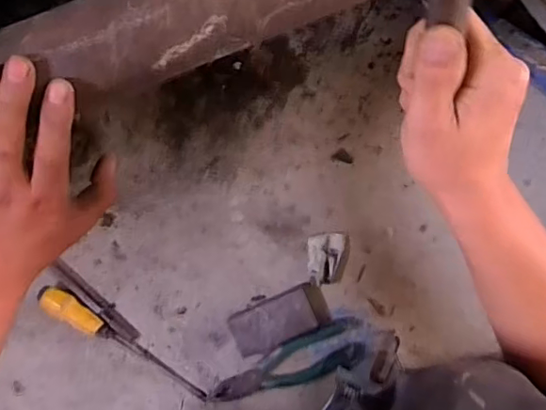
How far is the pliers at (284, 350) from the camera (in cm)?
69.9
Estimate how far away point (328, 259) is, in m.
0.692
